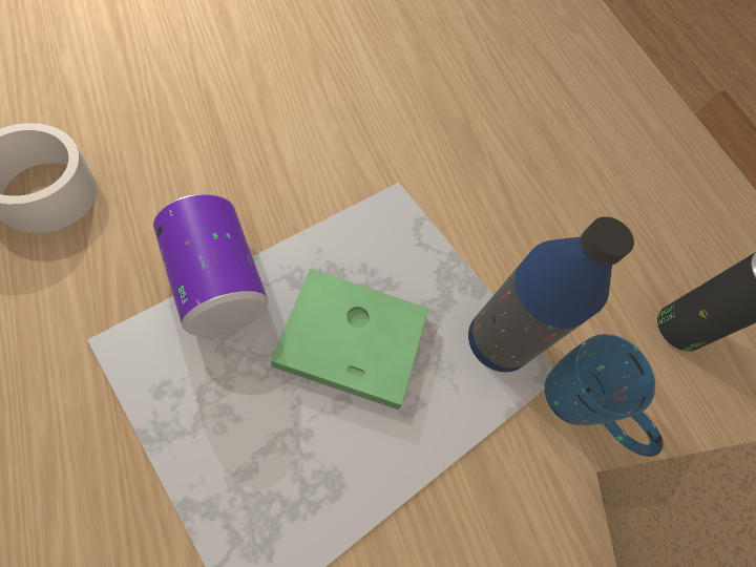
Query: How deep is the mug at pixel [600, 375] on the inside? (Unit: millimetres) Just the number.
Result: 67
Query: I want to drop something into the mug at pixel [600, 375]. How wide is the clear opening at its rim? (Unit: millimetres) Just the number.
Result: 68
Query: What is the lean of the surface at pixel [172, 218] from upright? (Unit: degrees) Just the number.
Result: 61
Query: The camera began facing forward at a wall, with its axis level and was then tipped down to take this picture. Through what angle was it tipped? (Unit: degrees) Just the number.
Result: 62
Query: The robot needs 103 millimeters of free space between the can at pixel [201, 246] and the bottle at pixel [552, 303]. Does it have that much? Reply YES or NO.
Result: YES
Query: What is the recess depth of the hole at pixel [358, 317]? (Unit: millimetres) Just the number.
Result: 7
